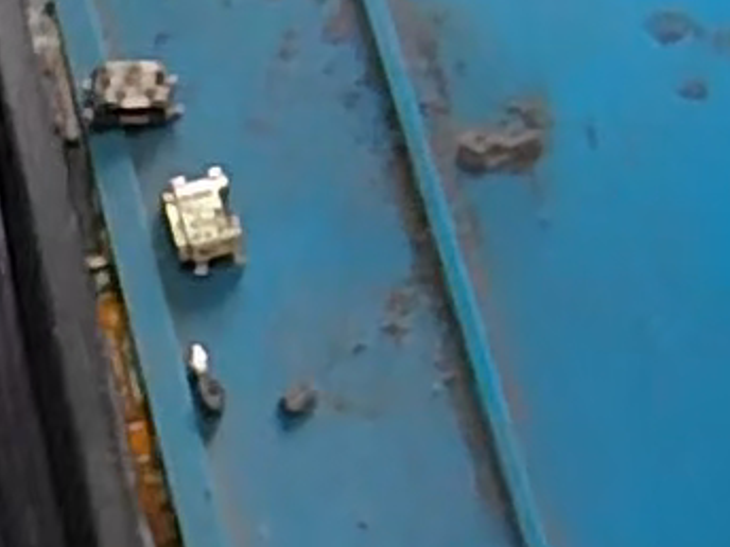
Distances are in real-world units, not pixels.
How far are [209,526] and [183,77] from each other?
0.04 m

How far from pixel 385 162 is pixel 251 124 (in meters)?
0.01

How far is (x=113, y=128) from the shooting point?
14.2 cm

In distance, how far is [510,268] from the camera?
144mm

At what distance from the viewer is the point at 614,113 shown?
5.89 inches

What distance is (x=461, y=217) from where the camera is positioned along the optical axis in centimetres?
14.4

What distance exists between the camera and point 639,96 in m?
0.15

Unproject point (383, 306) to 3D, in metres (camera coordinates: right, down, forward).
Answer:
(0.002, 0.003, 0.142)

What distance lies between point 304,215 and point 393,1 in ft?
0.08

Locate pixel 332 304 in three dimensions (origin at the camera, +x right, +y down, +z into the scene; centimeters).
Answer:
(-0.3, 0.3, 14.1)

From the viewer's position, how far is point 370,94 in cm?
14.6

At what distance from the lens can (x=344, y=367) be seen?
0.14 meters

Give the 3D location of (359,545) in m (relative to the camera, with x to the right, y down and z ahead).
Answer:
(-0.001, 0.025, 0.136)

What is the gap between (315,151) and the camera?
5.68 inches

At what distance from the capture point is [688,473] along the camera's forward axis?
14.4 cm

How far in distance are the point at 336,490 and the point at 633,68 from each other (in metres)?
0.05
